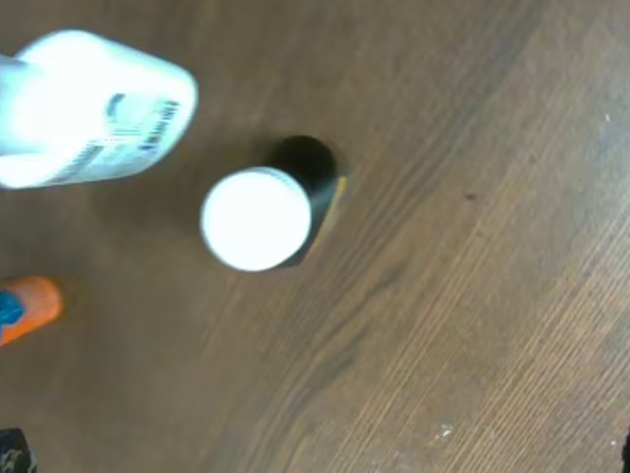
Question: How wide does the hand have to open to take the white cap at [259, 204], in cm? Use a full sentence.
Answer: The span of the white cap at [259, 204] from edge to edge is 3.2 centimeters.

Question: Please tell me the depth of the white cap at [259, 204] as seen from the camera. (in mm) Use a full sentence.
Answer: The white cap at [259, 204] has a depth from the camera of 165 millimeters.

